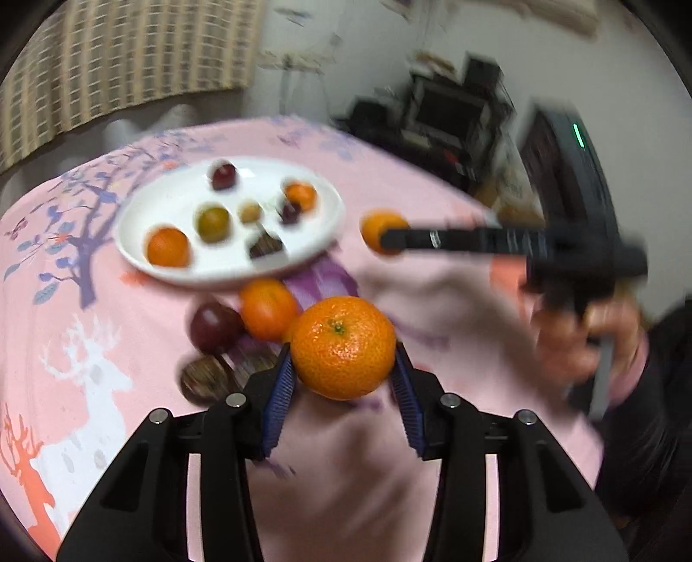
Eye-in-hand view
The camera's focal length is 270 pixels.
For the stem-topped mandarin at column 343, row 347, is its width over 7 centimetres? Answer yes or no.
No.

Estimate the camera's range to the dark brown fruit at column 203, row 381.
13 centimetres or so.

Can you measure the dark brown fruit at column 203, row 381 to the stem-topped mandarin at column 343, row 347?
Around 10 centimetres.

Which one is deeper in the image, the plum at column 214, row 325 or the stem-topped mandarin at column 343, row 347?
Farther: the plum

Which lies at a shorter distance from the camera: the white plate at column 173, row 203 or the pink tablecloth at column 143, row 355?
The pink tablecloth is closest.

